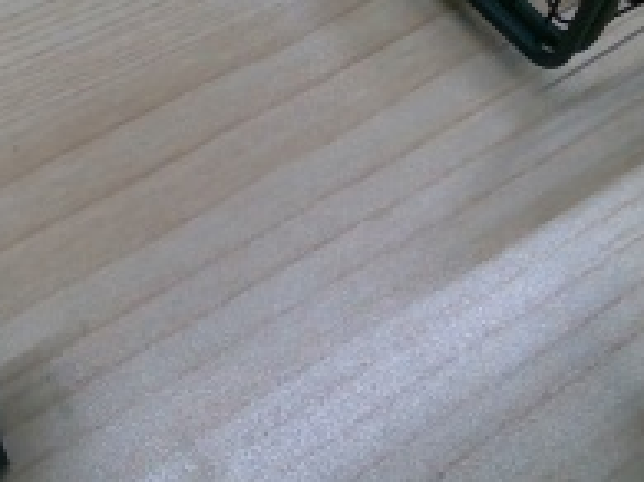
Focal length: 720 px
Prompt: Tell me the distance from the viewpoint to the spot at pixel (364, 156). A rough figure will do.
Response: 12 centimetres.

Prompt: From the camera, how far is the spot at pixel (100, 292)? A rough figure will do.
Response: 11 centimetres.

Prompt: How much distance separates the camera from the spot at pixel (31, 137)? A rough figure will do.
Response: 12 centimetres.

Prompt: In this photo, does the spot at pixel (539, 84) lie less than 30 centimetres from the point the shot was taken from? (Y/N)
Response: Y.

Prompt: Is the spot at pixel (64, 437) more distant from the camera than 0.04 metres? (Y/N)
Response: Y.

